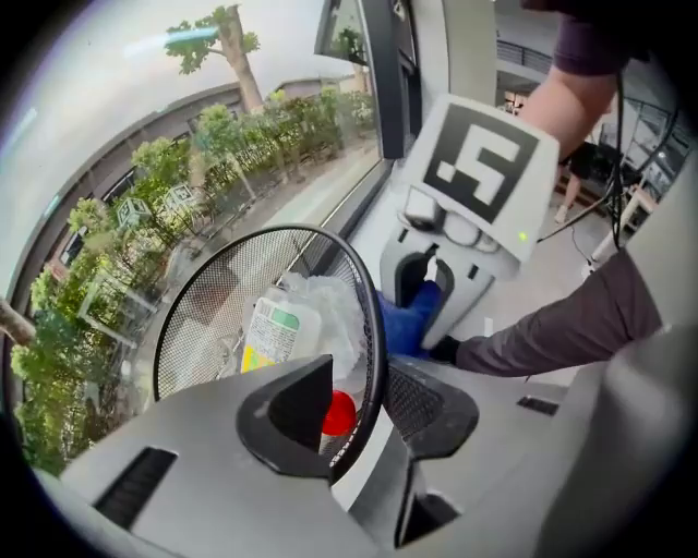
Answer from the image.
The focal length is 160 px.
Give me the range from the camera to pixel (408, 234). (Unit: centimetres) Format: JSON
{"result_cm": 13.8}
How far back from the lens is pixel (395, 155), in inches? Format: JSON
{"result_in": 28.8}
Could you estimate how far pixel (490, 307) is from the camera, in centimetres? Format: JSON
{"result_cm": 65.3}
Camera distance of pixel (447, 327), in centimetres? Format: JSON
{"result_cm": 12.8}
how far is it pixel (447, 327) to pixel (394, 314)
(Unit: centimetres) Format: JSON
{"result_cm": 4.9}
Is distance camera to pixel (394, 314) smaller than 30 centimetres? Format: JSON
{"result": true}
